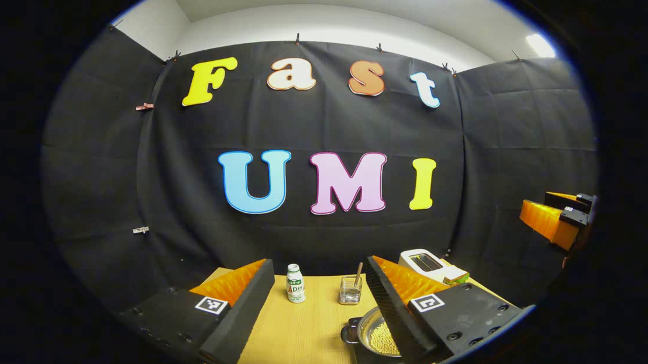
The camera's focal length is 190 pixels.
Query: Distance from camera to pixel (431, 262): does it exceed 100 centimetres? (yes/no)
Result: no
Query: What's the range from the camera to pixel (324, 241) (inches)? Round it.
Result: 34 inches
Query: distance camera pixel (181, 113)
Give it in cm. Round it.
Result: 69 centimetres
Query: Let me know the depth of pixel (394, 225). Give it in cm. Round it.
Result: 87 centimetres
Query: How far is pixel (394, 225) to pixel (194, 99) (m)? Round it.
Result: 1.25 metres
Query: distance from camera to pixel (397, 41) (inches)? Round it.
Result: 35 inches
